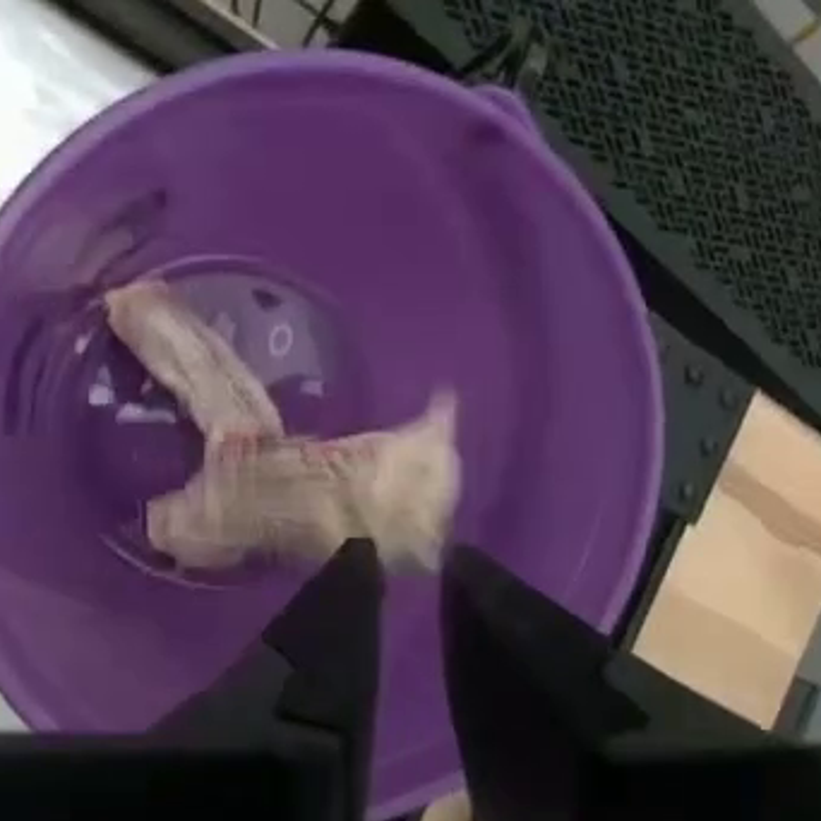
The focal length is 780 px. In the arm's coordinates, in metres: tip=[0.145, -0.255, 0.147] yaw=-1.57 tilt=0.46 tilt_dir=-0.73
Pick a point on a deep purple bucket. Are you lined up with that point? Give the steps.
Deep purple bucket: pixel (289, 382)
Spot straight below the gripper: (224, 478)
Offset right in the image ≈ 0.017 m
Offset up in the image ≈ 0.031 m
Image right, in the arm's axes = (cos(yaw), sin(yaw)) = (cos(-1.57), sin(-1.57)) = (0.001, -1.000)
Image up, in the arm's axes = (-sin(yaw), cos(yaw)) = (1.000, 0.001)
Move = offset right * image right + offset up * image up = 0.017 * (0.001, -1.000) + 0.031 * (1.000, 0.001) = (0.031, -0.017) m
New position = tip + move = (0.145, -0.255) + (0.031, -0.017) = (0.176, -0.272) m
Distance to move = sqrt(0.031^2 + (-0.017)^2) = 0.035 m
Lined up (within 0.02 m)? 0.035 >= 0.02, so no
